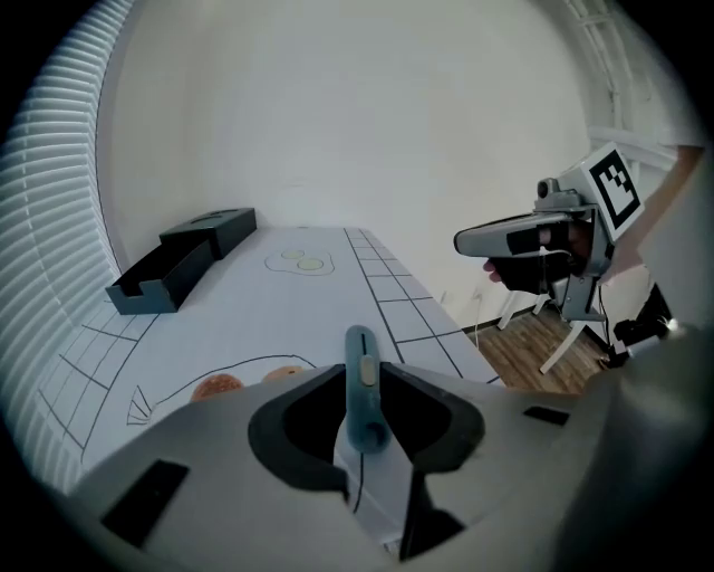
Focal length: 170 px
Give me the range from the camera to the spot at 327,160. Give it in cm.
42.0 centimeters
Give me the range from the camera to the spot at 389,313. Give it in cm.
20.6 centimeters
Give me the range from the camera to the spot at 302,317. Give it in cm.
18.5 centimeters
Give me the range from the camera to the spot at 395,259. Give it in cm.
35.2 centimeters
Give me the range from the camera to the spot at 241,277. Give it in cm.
23.7 centimeters
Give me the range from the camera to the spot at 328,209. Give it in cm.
49.6 centimeters
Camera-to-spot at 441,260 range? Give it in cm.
69.8 centimeters
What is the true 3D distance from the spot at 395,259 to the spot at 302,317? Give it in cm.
23.8 centimeters
